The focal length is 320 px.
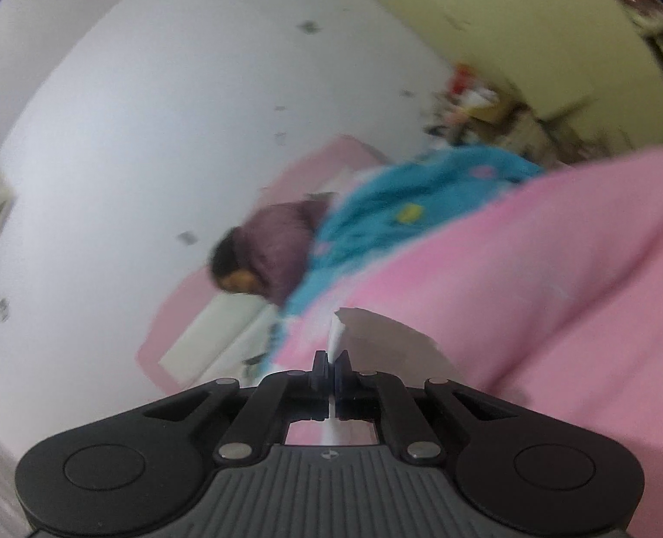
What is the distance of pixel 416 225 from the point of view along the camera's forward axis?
0.613 metres

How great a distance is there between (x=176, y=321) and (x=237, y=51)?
1268 millimetres

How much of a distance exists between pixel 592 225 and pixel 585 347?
10.1 centimetres

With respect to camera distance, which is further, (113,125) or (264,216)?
(113,125)

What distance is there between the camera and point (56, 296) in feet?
4.017

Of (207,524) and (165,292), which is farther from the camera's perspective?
(165,292)

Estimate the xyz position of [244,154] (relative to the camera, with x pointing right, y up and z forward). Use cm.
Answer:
(-37.0, 49.3, 129.6)

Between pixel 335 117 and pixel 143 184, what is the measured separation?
2.980 feet

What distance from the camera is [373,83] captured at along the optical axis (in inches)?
51.38

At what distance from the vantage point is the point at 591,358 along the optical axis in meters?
0.172

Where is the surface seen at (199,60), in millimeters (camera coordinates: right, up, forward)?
(-609, 975, 1184)

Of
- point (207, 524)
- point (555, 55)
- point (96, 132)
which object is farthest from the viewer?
point (96, 132)

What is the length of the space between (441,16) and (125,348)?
217.7cm

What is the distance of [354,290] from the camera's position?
1.191 feet

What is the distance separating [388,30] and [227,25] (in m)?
0.784

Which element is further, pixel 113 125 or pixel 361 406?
pixel 113 125

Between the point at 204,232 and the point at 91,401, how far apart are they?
3.803ft

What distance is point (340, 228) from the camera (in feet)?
2.172

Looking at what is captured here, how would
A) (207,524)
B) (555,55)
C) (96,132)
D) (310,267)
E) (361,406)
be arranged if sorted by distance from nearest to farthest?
(207,524) < (361,406) < (310,267) < (555,55) < (96,132)

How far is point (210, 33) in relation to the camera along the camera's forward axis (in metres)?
1.163

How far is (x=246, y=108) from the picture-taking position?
4.139 ft

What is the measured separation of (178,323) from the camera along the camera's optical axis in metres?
1.315

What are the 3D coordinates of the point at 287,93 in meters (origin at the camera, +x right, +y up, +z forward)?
(-0.194, 0.778, 1.272)
